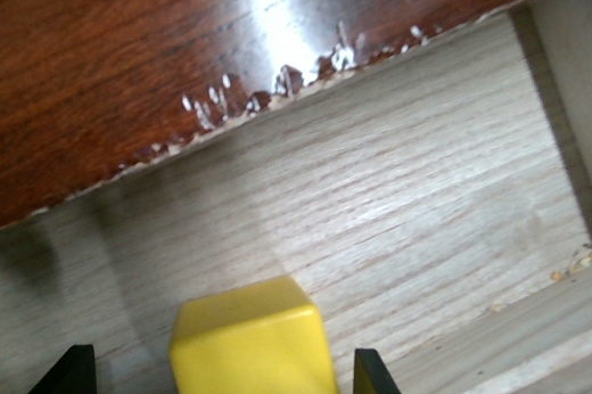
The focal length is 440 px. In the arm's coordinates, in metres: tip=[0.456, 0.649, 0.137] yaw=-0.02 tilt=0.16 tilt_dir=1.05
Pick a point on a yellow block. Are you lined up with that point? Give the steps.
Yellow block: at (248, 350)
Where the gripper would land: (228, 359)
Offset right in the picture ≈ 0.006 m
Offset up in the picture ≈ 0.011 m
Picture right, in the arm's axes = (cos(yaw), sin(yaw)) = (cos(-0.02), sin(-0.02)) = (1.000, -0.020)
Picture up, in the arm's axes = (-sin(yaw), cos(yaw)) = (0.020, 1.000)
Move = offset right × picture right + offset up × picture up = 0.006 × (1.000, -0.020) + 0.011 × (0.020, 1.000) = (0.006, 0.011) m
Goal = tip + move = (0.456, 0.649) + (0.006, 0.011) = (0.462, 0.660) m
Distance to move = √(0.006² + 0.011²) = 0.013 m
Lined up (within 0.02 m)? 0.013 < 0.02, so yes
